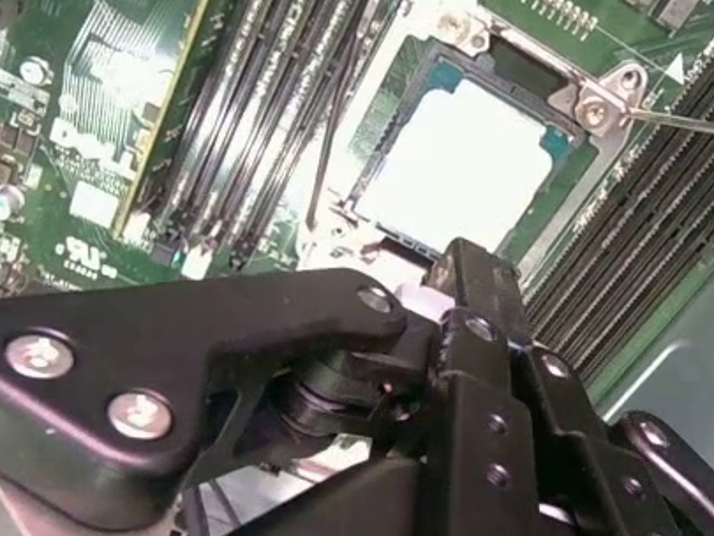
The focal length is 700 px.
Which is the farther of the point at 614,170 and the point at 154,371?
the point at 614,170

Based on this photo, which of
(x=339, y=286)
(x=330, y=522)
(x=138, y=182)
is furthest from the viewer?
(x=138, y=182)

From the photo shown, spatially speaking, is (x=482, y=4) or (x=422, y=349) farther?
(x=482, y=4)

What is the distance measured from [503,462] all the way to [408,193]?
138 mm

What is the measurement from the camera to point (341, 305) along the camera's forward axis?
107 mm

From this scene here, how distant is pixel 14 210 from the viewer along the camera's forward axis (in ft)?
0.774

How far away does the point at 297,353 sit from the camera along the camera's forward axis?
0.099 metres

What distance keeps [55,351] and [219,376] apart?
2.1 cm

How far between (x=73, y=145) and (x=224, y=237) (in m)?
0.053

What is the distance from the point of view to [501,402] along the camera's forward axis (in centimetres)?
9.5

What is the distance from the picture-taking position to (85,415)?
0.217 feet

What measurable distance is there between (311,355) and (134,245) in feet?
0.502

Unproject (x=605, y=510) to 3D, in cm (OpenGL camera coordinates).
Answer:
(3.1, -3.0, -8.3)

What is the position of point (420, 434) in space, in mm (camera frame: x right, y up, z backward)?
(9, -23, -94)

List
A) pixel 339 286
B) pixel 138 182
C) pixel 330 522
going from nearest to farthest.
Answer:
1. pixel 330 522
2. pixel 339 286
3. pixel 138 182

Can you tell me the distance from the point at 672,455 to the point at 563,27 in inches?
5.10

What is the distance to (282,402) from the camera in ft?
0.356

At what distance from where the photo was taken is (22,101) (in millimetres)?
220

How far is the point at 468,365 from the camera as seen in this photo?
0.353 feet

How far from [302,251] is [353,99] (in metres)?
0.053

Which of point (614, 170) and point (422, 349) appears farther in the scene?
point (614, 170)

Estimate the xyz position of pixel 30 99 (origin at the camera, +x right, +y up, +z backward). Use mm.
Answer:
(-96, 49, -220)

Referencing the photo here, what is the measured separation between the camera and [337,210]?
0.222 meters
